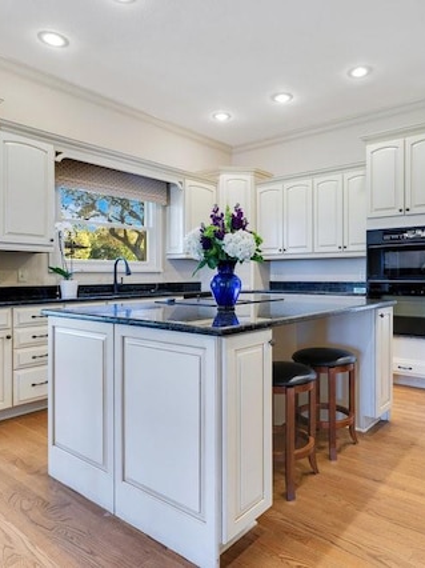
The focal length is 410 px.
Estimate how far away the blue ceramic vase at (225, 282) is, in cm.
224.6
